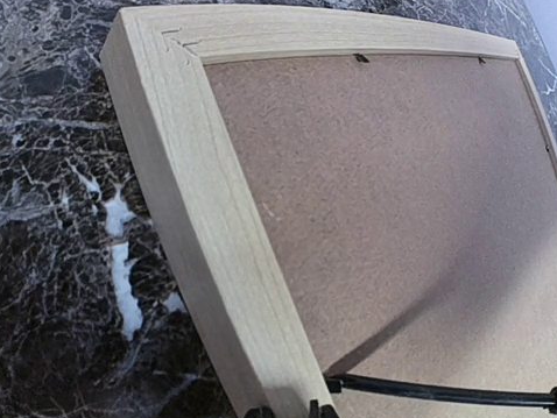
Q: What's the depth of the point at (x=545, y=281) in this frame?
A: 8.9 inches
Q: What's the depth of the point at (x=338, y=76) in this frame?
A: 5.4 inches
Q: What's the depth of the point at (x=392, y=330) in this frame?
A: 5.0 inches
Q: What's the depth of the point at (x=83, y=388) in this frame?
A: 3.4 inches
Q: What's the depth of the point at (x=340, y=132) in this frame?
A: 5.2 inches
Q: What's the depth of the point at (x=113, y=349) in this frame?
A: 3.7 inches
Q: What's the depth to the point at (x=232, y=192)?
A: 3.8 inches
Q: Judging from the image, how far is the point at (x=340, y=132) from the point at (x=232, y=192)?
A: 2.1 inches
